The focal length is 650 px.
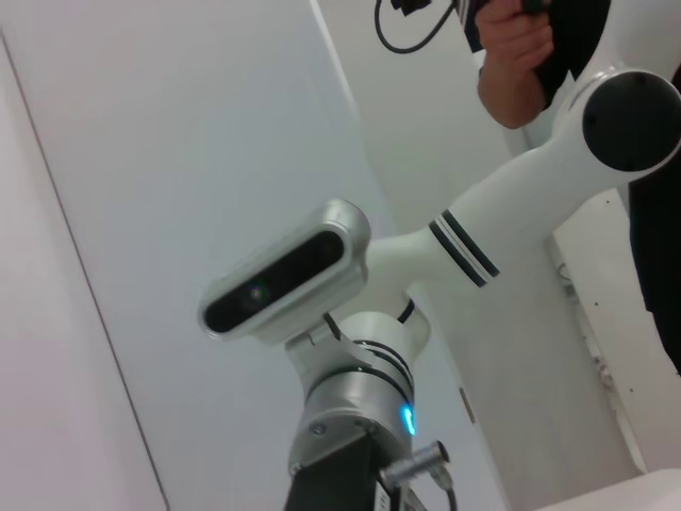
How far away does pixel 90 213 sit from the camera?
83.8 cm

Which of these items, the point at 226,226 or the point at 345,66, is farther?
the point at 345,66

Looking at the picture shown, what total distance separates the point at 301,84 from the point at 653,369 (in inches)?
52.93

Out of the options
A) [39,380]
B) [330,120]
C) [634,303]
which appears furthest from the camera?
[634,303]

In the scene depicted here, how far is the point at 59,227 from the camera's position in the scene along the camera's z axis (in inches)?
31.98

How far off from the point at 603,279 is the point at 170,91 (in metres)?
1.341

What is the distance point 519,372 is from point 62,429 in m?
1.450

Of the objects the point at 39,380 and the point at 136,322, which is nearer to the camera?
the point at 39,380

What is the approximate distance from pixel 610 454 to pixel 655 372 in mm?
305

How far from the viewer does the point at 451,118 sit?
1873mm

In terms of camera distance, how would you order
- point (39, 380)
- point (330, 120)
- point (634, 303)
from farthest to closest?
point (634, 303), point (330, 120), point (39, 380)

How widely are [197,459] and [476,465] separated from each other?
340 millimetres

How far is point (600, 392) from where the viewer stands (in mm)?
1852

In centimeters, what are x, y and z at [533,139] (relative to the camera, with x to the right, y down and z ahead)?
(60.4, -36.0, 197.0)

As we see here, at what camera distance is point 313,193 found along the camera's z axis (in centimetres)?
79.4

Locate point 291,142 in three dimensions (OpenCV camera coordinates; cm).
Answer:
(-5.3, -14.4, 80.0)

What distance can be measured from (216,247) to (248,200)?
0.234 feet

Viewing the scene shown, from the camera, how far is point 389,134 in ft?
6.203

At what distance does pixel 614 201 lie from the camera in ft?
5.662

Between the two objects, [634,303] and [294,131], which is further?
[634,303]

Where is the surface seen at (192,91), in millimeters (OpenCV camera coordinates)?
(-178, -212, 820)

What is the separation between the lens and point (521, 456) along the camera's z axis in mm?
1851

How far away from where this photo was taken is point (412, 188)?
73.64 inches
